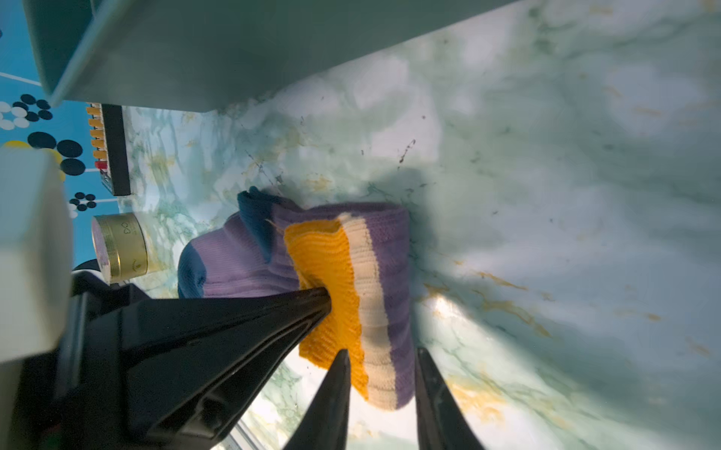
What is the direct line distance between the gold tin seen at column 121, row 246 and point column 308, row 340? Approximately 396 mm.
